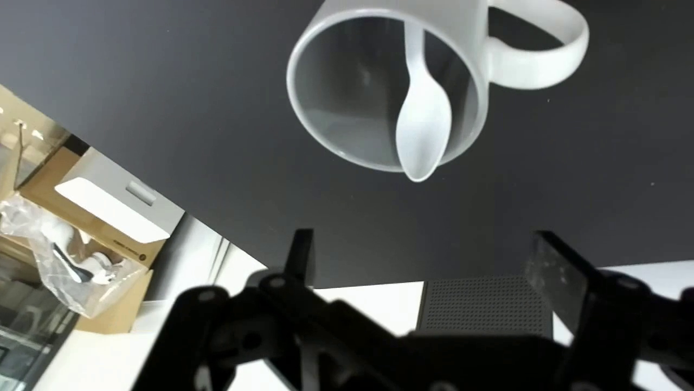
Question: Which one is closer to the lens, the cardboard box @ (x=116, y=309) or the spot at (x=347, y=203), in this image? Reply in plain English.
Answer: The closer one is the spot at (x=347, y=203).

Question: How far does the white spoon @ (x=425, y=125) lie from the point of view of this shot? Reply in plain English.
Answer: It's 0.185 m away.

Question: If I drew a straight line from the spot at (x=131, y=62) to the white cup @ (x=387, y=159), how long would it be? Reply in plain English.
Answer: Roughly 0.305 m in a straight line.

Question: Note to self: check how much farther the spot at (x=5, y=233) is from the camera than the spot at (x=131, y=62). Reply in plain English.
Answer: About 1.349 m.

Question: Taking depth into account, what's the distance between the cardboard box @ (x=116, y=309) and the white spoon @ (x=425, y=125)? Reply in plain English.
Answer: They're about 2.229 m apart.

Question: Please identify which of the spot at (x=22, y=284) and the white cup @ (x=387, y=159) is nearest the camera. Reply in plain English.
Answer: It looks like the white cup @ (x=387, y=159) is nearer.

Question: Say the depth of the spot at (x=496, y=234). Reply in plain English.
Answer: The spot at (x=496, y=234) sits about 0.442 m away.

